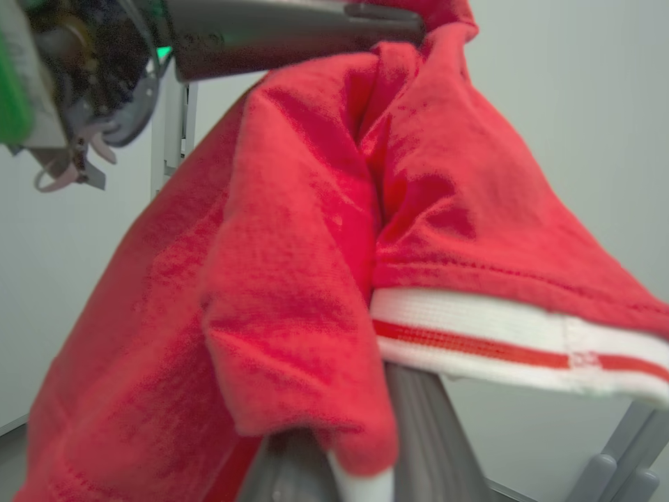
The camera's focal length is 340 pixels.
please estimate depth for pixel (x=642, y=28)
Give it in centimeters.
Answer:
Maybe 41.2 cm.
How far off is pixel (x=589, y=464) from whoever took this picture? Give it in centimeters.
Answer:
55.7 cm from the camera.
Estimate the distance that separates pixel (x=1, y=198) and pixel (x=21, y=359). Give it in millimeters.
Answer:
Just about 278 mm.
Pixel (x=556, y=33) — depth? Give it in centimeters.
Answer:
The camera is 45.4 cm from pixel (x=556, y=33).
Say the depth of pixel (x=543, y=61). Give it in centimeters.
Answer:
47.0 cm.
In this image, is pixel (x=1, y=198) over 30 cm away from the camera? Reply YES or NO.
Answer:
YES
